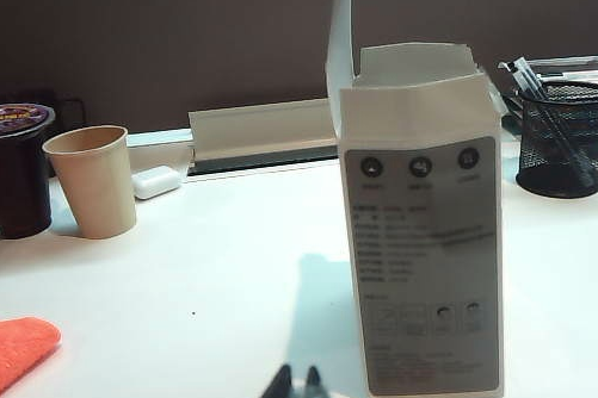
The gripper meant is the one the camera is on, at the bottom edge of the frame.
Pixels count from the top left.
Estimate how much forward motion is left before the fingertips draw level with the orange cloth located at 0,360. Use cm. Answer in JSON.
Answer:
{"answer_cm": 18.4}
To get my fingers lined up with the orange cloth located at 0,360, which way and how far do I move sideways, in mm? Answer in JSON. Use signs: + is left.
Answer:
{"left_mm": 222}
